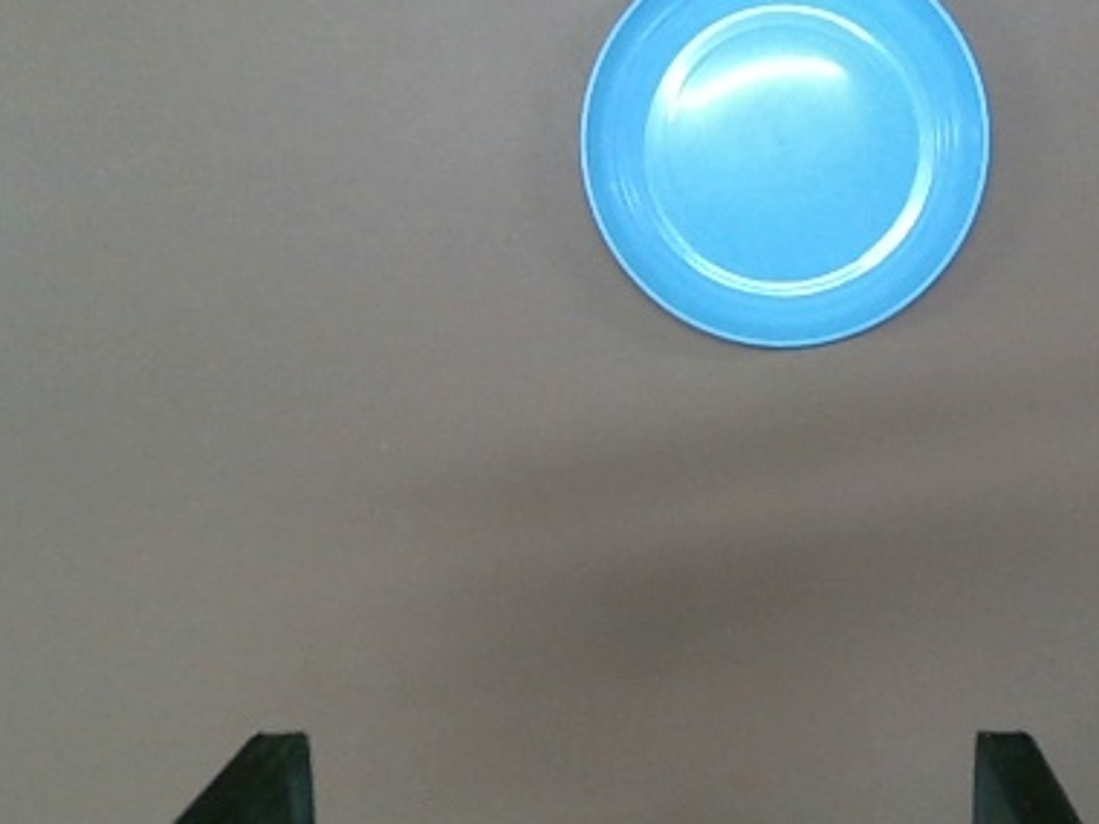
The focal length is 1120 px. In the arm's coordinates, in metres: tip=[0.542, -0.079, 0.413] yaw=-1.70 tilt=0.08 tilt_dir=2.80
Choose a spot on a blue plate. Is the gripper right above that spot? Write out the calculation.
Blue plate: at (782, 125)
Going straight down, the gripper lands at: (710, 325)
Error right in the image ≈ 0.038 m
Error up in the image ≈ 0.098 m
Image right, in the arm's axes = (cos(yaw), sin(yaw)) = (cos(-1.70), sin(-1.70)) = (-0.129, -0.992)
Image up, in the arm's axes = (-sin(yaw), cos(yaw)) = (0.992, -0.129)
Move = error right · image right + error up · image up = 0.038 · (-0.129, -0.992) + 0.098 · (0.992, -0.129) = (0.092, -0.050) m
Goal = tip + move = (0.542, -0.079) + (0.092, -0.050) = (0.634, -0.129) m
Distance to move = √(0.092² + (-0.050)²) = 0.105 m
Lined up (within 0.02 m)? 0.105 ≥ 0.02, so no
